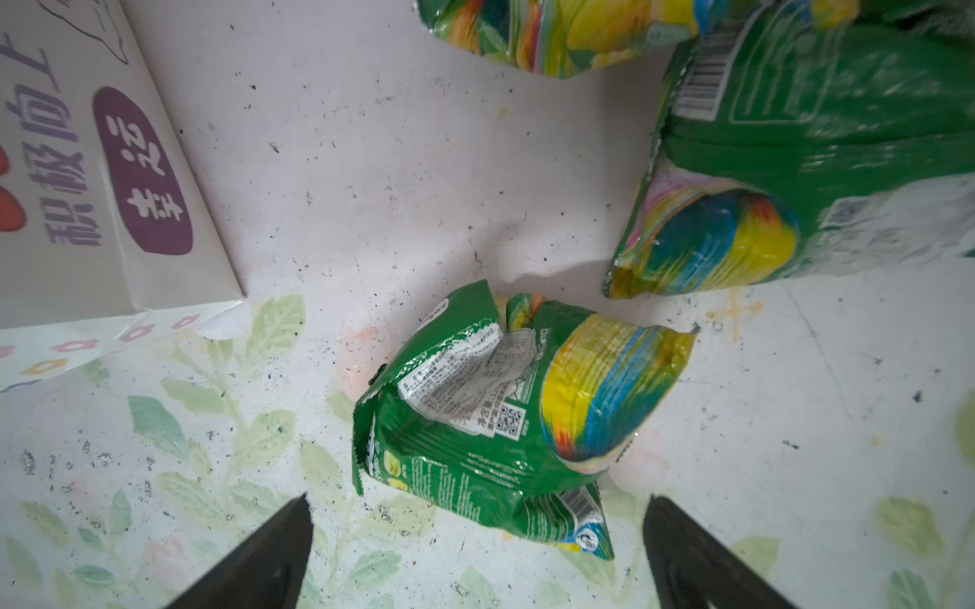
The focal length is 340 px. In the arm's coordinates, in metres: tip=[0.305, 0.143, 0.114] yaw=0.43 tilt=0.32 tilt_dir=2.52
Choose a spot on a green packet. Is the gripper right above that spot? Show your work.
Green packet: pixel (512, 398)
Going straight down, the gripper lands at: (492, 431)
Gap right in the picture ≈ 0.008 m
Gap up in the picture ≈ 0.012 m
Picture right, in the arm's axes = (cos(yaw), sin(yaw)) = (cos(0.43), sin(0.43)) = (0.909, 0.417)
Picture up, in the arm's axes = (-sin(yaw), cos(yaw)) = (-0.417, 0.909)
Move = gap right · picture right + gap up · picture up = 0.008 · (0.909, 0.417) + 0.012 · (-0.417, 0.909) = (0.002, 0.014) m
New position = tip + move = (0.305, 0.143) + (0.002, 0.014) = (0.307, 0.157) m
Distance to move = √(0.002² + 0.014²) = 0.014 m
Lined up (within 0.02 m)? 0.014 < 0.02, so yes
